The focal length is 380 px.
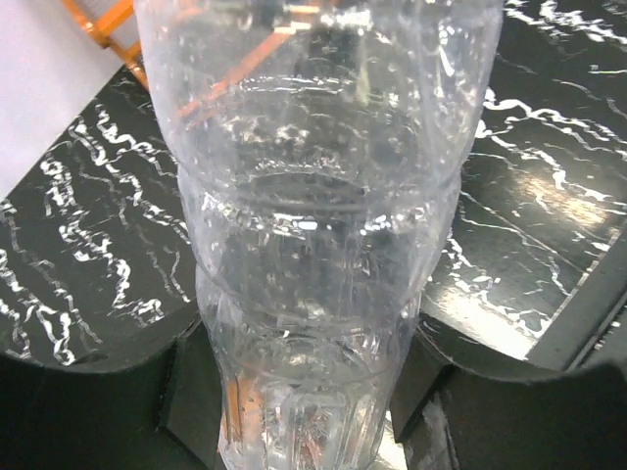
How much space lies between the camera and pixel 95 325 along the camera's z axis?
505 millimetres

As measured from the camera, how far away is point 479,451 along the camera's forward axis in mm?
61

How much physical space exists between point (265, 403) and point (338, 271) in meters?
0.042

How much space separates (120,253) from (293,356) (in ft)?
1.664

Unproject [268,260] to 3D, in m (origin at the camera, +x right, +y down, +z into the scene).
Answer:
(-0.010, 0.005, 0.084)

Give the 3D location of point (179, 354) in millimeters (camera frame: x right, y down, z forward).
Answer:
(-28, 24, 79)

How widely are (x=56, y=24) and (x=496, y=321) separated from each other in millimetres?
672

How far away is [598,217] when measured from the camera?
39.9 cm

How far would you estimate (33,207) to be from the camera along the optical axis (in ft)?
1.917

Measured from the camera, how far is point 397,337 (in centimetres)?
9.8

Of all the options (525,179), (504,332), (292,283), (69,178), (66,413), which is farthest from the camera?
(69,178)

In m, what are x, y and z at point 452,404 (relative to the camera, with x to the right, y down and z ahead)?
(0.026, 0.032, 0.072)

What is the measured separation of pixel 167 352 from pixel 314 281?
0.034 m

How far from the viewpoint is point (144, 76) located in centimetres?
53.5

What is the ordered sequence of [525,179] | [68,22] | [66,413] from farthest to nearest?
[68,22] > [525,179] > [66,413]

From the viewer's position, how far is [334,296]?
0.088 m

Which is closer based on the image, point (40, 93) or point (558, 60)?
point (558, 60)

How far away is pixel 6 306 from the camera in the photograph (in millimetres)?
548

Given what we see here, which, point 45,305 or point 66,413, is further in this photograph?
point 45,305

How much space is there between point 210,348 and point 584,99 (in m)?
0.510

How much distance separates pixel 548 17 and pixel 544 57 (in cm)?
5.8

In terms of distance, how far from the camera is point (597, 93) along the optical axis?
431mm

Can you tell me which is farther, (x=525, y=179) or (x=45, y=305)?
(x=45, y=305)
